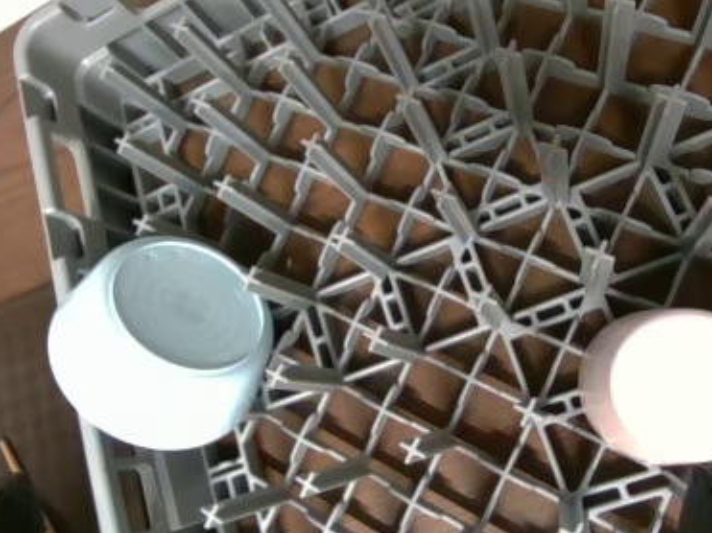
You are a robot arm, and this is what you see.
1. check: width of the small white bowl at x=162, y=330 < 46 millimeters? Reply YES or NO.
NO
